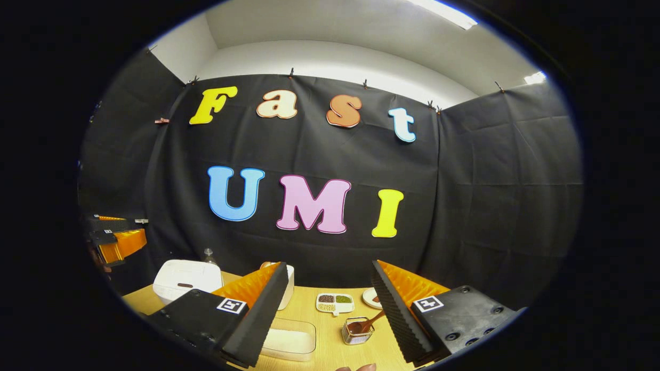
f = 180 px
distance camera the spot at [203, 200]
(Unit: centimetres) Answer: 74 cm
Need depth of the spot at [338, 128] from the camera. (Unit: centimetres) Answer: 94 cm
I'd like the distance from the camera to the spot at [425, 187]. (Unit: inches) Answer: 38 in
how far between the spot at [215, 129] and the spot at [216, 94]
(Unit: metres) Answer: 0.30 m
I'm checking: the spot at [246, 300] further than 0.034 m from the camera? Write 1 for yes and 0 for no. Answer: 1
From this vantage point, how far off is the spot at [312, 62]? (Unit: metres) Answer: 1.05 m
